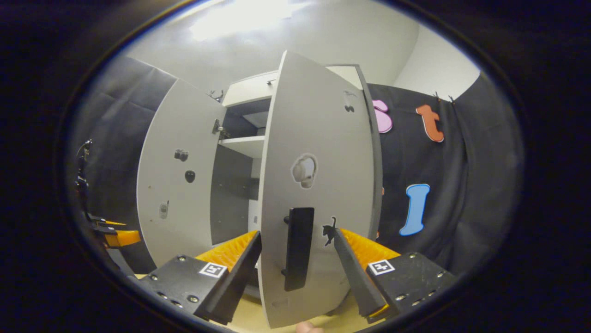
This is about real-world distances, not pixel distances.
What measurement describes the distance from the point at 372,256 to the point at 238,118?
2.223 ft

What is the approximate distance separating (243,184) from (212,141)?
290 mm

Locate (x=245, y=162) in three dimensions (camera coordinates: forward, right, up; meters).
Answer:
(0.665, -0.236, 0.043)

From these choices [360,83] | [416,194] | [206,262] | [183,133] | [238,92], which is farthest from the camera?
[416,194]

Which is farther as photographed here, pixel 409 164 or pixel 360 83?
pixel 409 164

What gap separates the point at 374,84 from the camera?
0.745 metres

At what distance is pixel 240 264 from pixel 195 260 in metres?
0.033

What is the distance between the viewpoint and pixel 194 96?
31.5 cm

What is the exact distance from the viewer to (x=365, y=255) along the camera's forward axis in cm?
8.9

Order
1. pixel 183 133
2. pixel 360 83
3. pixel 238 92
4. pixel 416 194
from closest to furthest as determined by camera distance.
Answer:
pixel 183 133, pixel 360 83, pixel 238 92, pixel 416 194

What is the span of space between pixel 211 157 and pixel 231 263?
1.470 feet

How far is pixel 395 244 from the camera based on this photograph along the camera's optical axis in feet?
2.053

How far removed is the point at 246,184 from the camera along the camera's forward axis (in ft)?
2.237

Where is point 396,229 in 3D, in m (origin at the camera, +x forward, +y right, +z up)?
(0.638, 0.578, -0.383)

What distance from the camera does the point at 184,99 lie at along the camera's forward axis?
0.283 meters

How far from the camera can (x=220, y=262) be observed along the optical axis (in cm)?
7.8

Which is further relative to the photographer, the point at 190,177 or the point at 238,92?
the point at 238,92

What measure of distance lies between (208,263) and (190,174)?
38.4 centimetres

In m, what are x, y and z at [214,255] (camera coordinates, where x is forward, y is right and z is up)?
(0.086, -0.064, -0.077)

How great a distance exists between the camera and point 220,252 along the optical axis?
9.2 centimetres

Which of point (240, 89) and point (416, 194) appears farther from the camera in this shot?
point (416, 194)

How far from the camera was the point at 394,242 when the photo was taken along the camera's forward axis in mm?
629

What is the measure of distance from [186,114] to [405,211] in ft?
3.536
